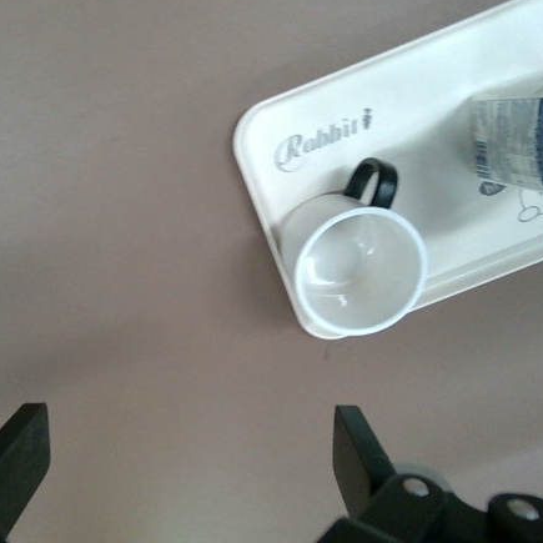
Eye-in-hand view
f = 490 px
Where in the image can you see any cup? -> (355, 271)
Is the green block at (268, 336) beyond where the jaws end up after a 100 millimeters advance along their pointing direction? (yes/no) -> Not in frame.
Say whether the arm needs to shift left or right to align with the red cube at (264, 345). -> Not visible.
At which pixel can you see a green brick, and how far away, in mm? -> Not in the image.
